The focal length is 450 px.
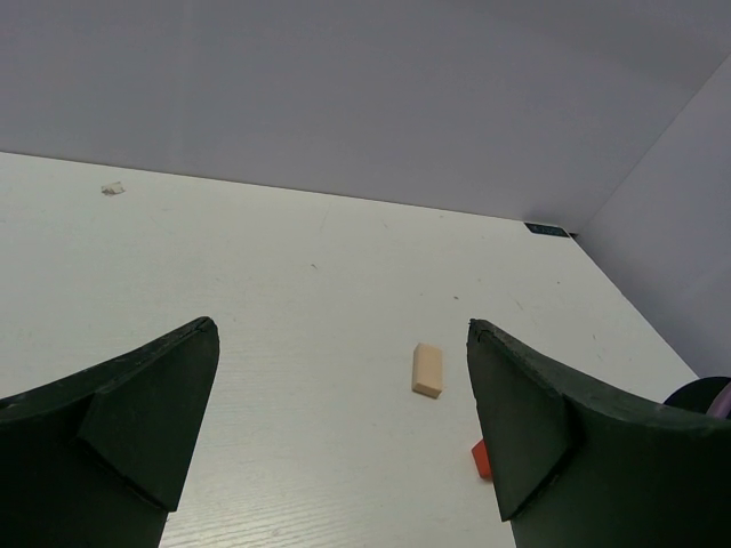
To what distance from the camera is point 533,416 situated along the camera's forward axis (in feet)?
0.308

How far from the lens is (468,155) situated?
740 millimetres

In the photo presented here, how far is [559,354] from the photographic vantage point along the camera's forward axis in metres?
0.619

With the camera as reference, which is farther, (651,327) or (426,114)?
(651,327)

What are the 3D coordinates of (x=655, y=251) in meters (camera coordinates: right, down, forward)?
(0.555, -0.050, 0.826)

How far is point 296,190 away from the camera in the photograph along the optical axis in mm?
696

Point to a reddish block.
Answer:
(480, 459)

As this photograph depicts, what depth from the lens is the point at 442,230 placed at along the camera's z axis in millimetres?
757

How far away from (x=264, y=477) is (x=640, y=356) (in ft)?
1.981

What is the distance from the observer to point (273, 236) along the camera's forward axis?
0.594m

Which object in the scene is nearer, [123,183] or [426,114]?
[123,183]

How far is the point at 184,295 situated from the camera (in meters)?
0.474

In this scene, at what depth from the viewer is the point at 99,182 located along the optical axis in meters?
0.559

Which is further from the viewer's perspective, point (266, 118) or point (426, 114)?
point (426, 114)

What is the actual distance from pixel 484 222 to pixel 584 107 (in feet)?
0.804

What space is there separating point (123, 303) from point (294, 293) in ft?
0.591

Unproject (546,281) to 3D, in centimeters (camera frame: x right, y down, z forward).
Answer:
(31.9, 0.5, 75.2)

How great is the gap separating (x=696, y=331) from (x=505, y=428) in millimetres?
843
